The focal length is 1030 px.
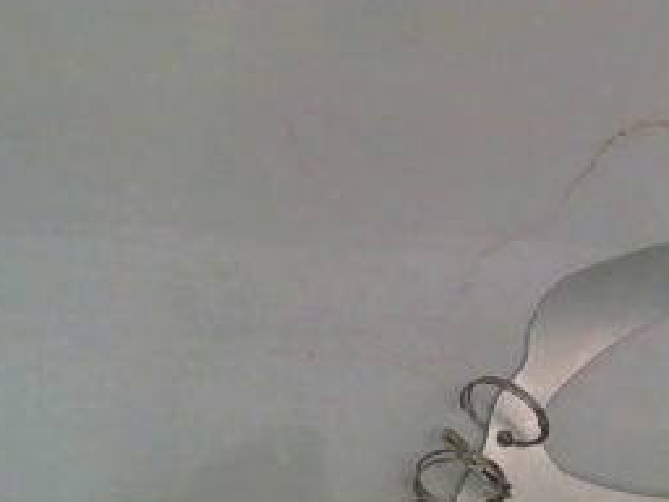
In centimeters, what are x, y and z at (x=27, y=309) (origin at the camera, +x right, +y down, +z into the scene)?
(-7.2, 1.4, 26.0)

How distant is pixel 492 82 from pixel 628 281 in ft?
0.216

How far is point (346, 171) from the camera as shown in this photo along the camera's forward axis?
0.272 meters

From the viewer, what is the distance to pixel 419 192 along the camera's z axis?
0.272 meters

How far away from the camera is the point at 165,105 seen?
0.272 meters

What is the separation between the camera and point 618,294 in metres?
0.270

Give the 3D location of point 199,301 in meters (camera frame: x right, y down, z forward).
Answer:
(-0.032, 0.012, 0.263)

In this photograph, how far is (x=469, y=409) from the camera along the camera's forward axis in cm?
26.1

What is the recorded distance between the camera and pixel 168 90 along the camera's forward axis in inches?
10.76

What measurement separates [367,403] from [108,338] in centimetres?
6.5

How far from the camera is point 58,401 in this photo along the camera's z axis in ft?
0.839

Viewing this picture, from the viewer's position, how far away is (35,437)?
0.832 feet

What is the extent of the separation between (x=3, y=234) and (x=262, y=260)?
0.062 metres

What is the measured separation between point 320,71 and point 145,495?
0.115 m

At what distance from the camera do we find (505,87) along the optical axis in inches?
11.02

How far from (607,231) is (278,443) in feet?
0.337

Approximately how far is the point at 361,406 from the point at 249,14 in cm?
10.8

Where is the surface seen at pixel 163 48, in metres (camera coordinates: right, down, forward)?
(-0.044, -0.053, 0.275)
